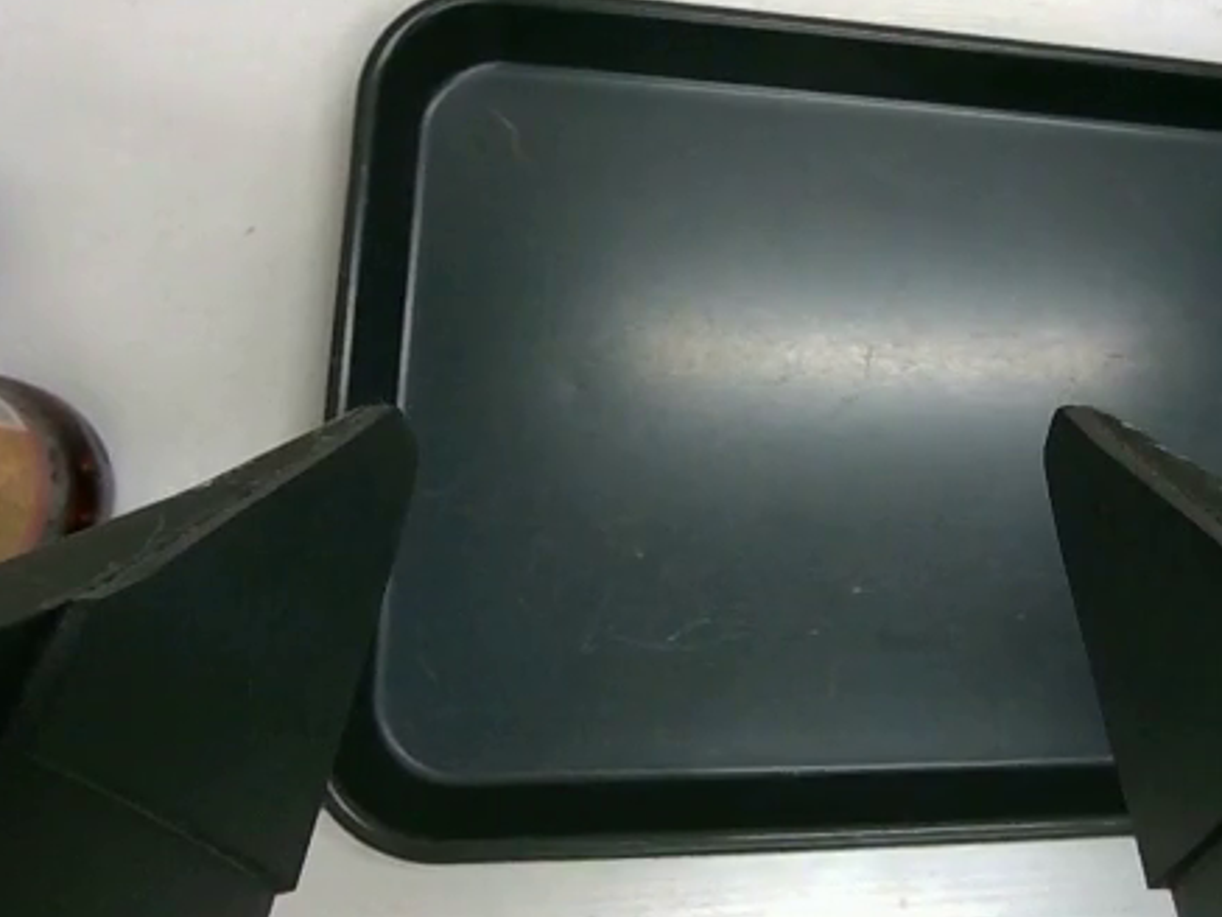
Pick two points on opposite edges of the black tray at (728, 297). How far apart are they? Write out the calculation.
Real span: about 23.8 cm
Edges: (883, 32), (889, 837)
Span in pixels = sqrt((889 - 883)^2 + (837 - 32)^2) = 805 px
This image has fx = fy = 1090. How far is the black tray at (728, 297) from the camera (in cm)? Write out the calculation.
Depth = focal length * real span / span in pixels = 1090 * 23.8 / 805 = 32.2 cm
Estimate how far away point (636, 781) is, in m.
0.303
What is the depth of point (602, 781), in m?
0.302
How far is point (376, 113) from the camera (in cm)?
30.8
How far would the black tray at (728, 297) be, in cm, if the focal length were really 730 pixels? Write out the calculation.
Depth = focal length * real span / span in pixels = 730 * 23.8 / 805 = 21.6 cm
